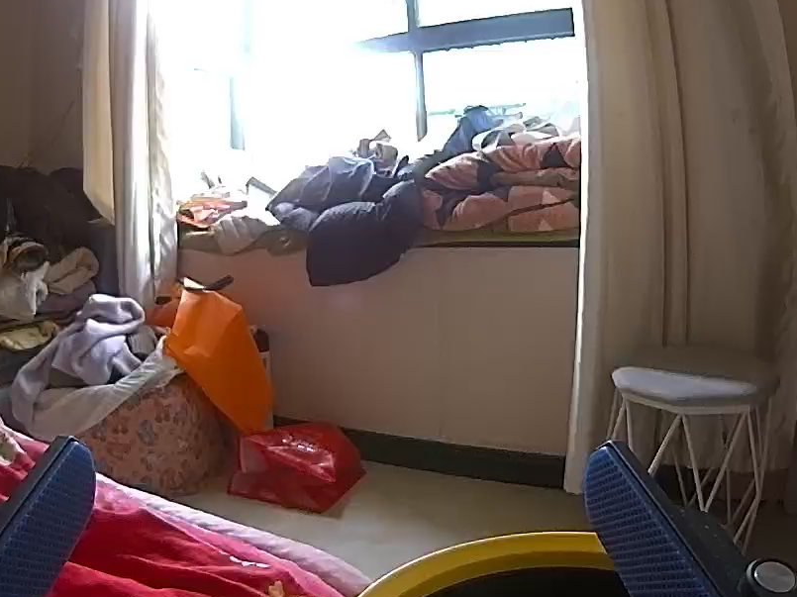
After a pan to centre the orange bag located at [209, 340] that goes twice as far as needed, on which side of centre does the orange bag located at [209, 340] end up, right or left?
Answer:
right
A puck slides from the orange bag located at [209, 340] horizontally toward the right border of the image. Will it go over the image's central vertical line?
Answer:
yes
